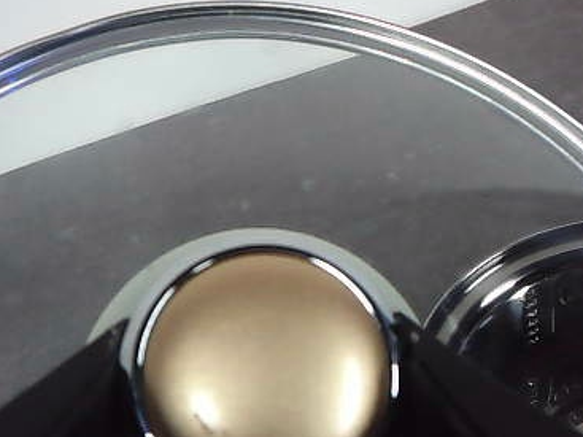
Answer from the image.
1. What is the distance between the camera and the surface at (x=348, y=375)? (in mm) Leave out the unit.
104
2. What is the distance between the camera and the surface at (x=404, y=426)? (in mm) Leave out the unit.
114
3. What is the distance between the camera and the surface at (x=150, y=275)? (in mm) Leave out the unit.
123
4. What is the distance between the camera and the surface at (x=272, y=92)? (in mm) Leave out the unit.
833
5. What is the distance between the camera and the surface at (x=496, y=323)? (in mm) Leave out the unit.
403
